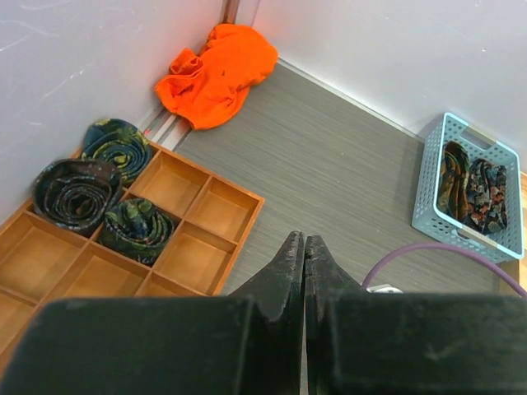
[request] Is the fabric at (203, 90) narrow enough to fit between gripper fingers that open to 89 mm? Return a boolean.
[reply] False
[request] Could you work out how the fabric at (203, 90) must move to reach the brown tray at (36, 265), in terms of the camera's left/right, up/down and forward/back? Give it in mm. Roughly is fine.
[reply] left 148; down 281; back 207
